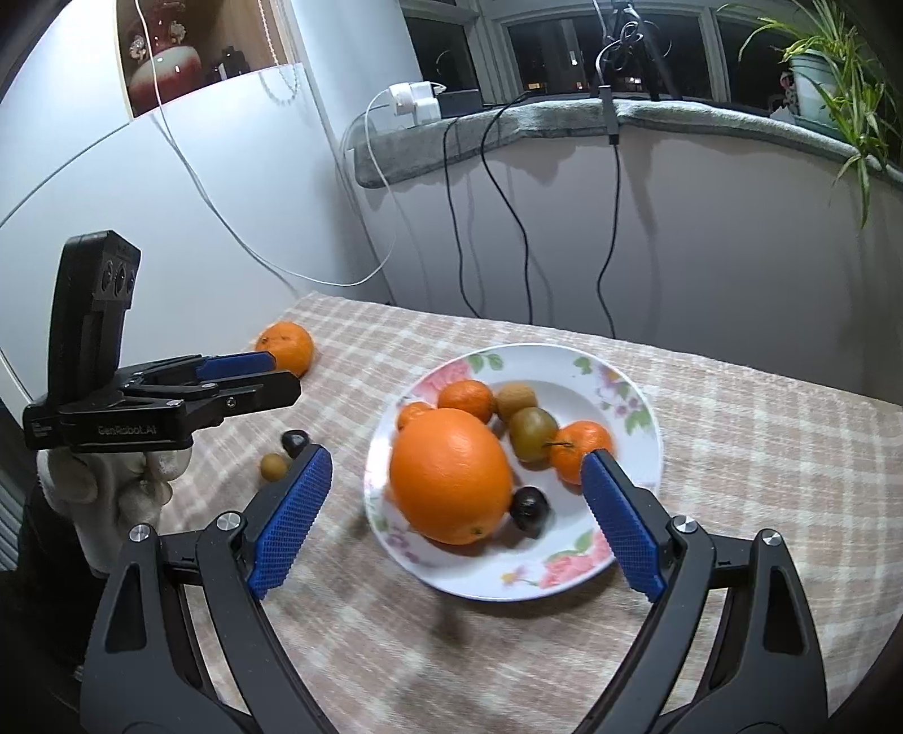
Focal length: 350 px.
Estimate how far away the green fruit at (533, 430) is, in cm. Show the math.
Real size ≈ 3.3 cm
Edge pixels: (533, 407), (533, 462)
Size in the image = 462 - 407 = 55 px
Distance from the camera = focal length · real size / size in the image = 350 · 3.3 / 55 = 21.0 cm
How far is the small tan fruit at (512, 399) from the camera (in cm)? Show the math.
Real size ≈ 2.7 cm
Edge pixels: (496, 409), (532, 389)
Size in the image = √((532 - 496)² + (409 - 389)²) = 41 px
Distance from the camera = focal length · real size / size in the image = 350 · 2.7 / 41 = 23.0 cm
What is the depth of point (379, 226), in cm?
58.9
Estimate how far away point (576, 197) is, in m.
0.380
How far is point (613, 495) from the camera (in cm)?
8.6
